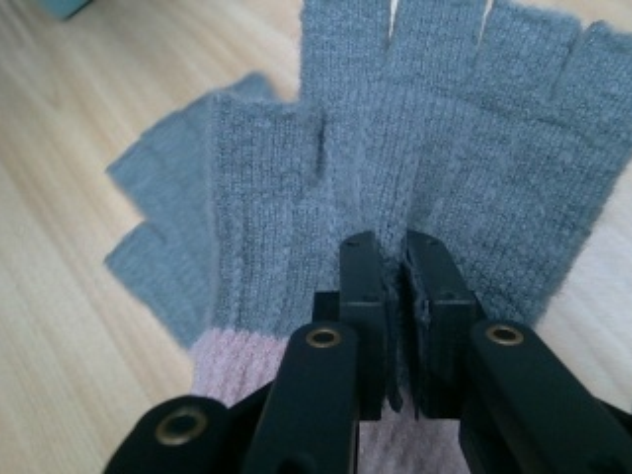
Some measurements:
(1) ok so the spot at pixel column 563, row 34 and the spot at pixel column 89, row 214, which one is further away from the camera in this shot
Solution: The spot at pixel column 89, row 214 lies farther out.
(2) ok so the spot at pixel column 289, row 307 and the spot at pixel column 160, row 324, which one is further away from the camera in this shot
Solution: The spot at pixel column 160, row 324 lies farther out.
(3) ok so the spot at pixel column 52, row 190 and the spot at pixel column 467, row 190, which one is further away from the camera in this shot
Solution: The spot at pixel column 52, row 190 lies farther out.
(4) What's the depth of the spot at pixel column 318, row 174 in this frame? (Unit: cm) Round it.
Solution: Maybe 14 centimeters.
(5) Compute the norm of the vector from the spot at pixel column 467, row 190 to the spot at pixel column 52, row 190. (Unit: cm) Round it.
Solution: Estimated: 21 centimeters.
